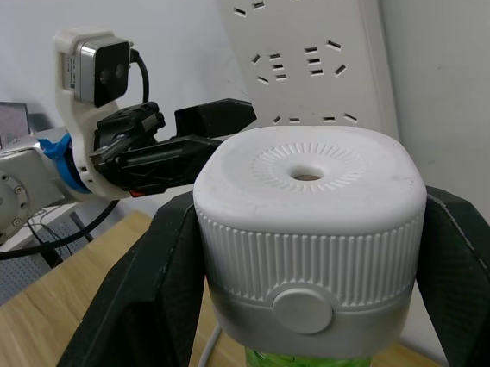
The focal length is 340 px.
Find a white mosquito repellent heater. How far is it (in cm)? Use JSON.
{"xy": [311, 211], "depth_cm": 6.8}
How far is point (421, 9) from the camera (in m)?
0.162
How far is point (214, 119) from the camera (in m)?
0.263
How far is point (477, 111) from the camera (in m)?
0.172
